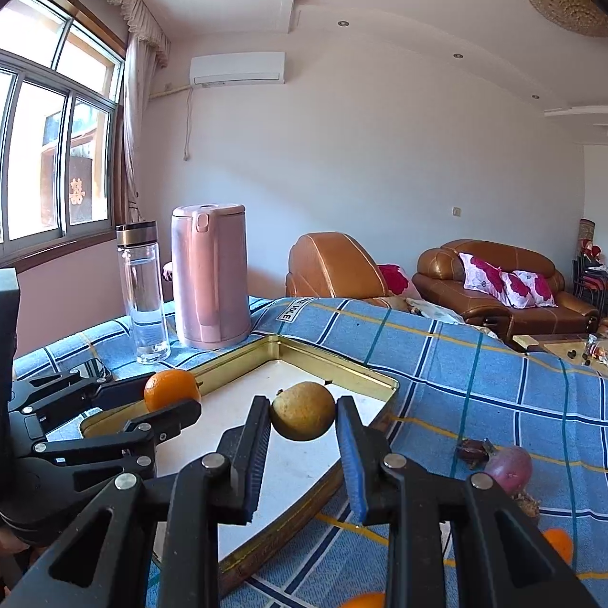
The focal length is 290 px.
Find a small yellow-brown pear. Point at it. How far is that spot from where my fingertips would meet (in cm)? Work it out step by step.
Where the fingertips would meet: pixel (303, 409), depth ≈ 12.9 cm
Small yellow-brown pear: pixel (304, 410), depth ≈ 11.0 cm
Forward = object depth − fingertip depth = 11.0 − 12.9 = -1.9 cm
Right of the fingertips ≈ 0.0 cm
Down from the fingertips ≈ -0.5 cm
Total distance = √(forward² + right² + down²) = √((-1.9)² + 0.0² + (-0.5)²) = 2.0 cm
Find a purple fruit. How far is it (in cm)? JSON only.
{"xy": [508, 467], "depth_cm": 18.8}
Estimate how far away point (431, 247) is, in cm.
255.3
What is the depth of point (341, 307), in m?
0.488
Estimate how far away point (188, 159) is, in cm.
207.1
